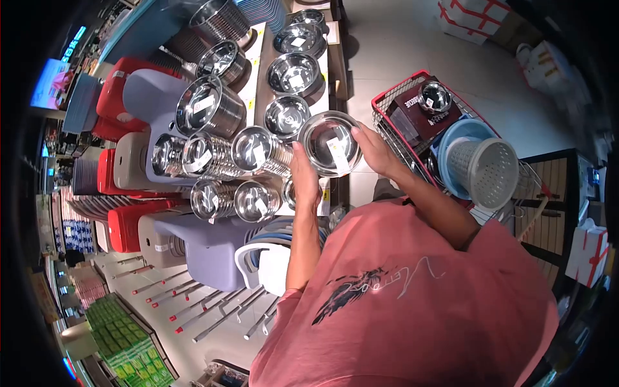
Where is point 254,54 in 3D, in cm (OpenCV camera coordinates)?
(-24.0, -53.4, 56.6)

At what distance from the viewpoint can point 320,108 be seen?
663 mm

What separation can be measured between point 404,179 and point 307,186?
7.24 inches

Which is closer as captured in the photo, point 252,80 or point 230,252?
point 252,80

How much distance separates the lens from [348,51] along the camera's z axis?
1.371 meters

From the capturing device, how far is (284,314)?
32.2cm

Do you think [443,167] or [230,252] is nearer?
[443,167]

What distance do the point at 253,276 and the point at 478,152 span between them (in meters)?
0.987

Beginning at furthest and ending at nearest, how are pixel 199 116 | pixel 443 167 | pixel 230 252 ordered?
1. pixel 230 252
2. pixel 443 167
3. pixel 199 116

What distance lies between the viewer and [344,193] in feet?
4.590

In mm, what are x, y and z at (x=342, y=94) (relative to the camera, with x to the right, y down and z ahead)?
(175, -753, 1298)

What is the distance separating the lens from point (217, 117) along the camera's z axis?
44.7 cm

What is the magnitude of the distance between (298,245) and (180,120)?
487mm

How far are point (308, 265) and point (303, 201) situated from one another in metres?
0.134

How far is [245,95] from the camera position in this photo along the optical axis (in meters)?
0.569

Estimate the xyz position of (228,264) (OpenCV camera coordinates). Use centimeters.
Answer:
(-40.4, 29.7, 78.5)

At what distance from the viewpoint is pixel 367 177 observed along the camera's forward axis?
144.7cm

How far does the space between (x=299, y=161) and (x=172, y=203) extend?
4.177ft

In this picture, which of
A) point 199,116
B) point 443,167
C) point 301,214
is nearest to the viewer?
point 301,214

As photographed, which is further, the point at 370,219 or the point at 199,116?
the point at 199,116

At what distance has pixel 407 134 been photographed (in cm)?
78.9

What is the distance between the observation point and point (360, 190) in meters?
1.436

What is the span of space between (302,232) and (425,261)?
23.7 centimetres
